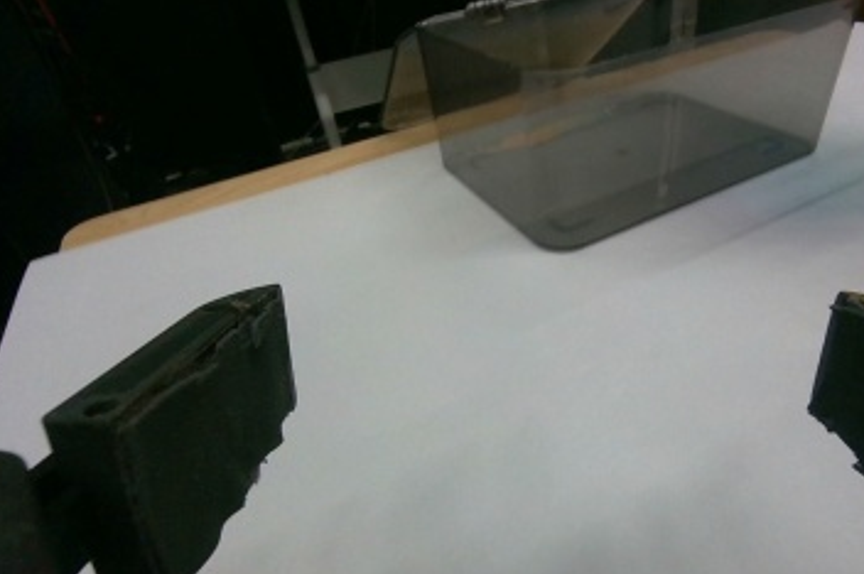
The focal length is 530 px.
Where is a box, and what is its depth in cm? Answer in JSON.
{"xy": [619, 101], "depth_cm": 25.8}
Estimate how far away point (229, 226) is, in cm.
36.1
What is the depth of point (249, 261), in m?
0.324
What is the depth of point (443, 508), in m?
0.186
